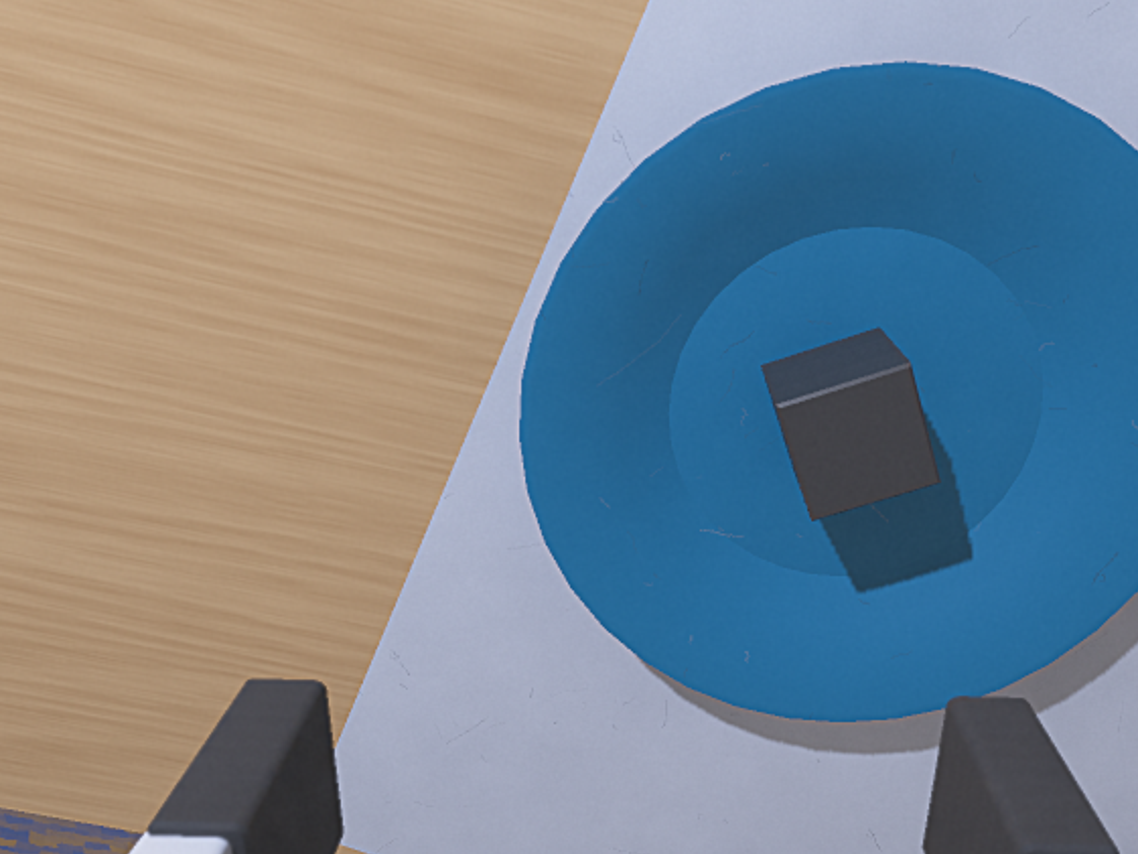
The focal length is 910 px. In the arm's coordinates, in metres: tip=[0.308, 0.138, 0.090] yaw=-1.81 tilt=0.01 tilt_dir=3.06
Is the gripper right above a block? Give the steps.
Block: at (850, 422)
Where the gripper would land: (642, 394)
Gap right in the image ≈ 0.050 m
Gap up in the image ≈ 0.004 m
Image right, in the arm's axes = (cos(yaw), sin(yaw)) = (cos(-1.81), sin(-1.81)) = (-0.237, -0.972)
Image up, in the arm's axes = (-sin(yaw), cos(yaw)) = (0.972, -0.237)
Move = gap right · image right + gap up · image up = 0.050 · (-0.237, -0.972) + 0.004 · (0.972, -0.237) = (-0.008, -0.050) m
Goal = tip + move = (0.308, 0.138) + (-0.008, -0.050) = (0.300, 0.088) m
Distance to move = √((-0.008)² + (-0.050)²) = 0.051 m
Lined up (within 0.02 m)? 0.051 ≥ 0.02, so no
